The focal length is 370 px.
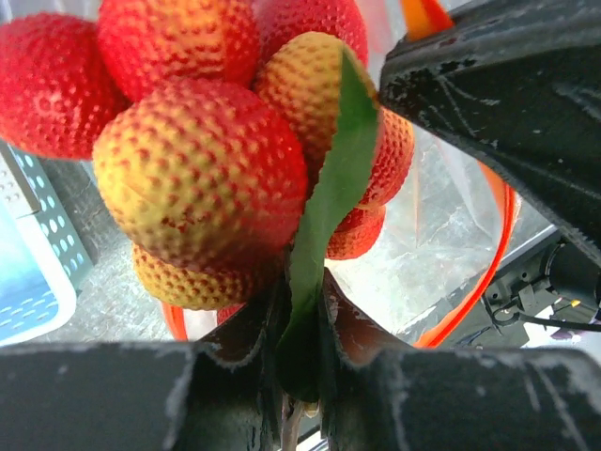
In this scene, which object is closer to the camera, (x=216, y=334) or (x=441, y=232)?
(x=216, y=334)

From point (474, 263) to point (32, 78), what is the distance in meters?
0.388

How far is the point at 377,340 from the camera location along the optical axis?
0.252ft

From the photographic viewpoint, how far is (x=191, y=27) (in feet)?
0.225

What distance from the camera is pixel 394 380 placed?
3.2 cm

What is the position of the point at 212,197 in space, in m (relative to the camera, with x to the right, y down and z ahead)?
(-0.017, -0.005, 0.069)

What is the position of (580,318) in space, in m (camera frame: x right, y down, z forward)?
(0.305, 0.105, 0.403)

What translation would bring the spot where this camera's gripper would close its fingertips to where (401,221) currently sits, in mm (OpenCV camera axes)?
(92, -23, 197)

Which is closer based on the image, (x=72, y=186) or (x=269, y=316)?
(x=269, y=316)

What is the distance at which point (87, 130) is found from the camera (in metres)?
0.079

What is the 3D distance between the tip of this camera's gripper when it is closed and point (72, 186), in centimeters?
21.6

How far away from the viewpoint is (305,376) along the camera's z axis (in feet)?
0.339

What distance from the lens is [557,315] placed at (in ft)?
1.359

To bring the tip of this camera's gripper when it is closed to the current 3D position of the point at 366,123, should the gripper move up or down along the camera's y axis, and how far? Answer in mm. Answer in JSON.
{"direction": "up", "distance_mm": 41}

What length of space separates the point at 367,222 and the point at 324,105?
55 millimetres

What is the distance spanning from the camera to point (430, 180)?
1.132 feet

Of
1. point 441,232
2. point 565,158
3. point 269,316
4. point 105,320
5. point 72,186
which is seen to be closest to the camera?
point 565,158

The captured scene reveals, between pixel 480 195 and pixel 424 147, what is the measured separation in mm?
81

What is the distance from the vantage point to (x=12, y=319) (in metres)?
0.232

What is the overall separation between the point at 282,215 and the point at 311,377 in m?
0.052

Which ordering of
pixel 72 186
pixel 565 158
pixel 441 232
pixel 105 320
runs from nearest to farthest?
pixel 565 158 → pixel 72 186 → pixel 105 320 → pixel 441 232

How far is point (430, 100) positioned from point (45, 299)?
279 millimetres

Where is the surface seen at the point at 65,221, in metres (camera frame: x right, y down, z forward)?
(-0.174, -0.003, 0.262)

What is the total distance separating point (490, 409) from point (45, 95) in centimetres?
9.1

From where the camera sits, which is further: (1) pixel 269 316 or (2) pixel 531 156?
(1) pixel 269 316

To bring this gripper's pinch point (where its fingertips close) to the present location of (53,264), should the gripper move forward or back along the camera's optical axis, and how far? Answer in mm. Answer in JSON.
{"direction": "forward", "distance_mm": 53}

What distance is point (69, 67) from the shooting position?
7.3 centimetres
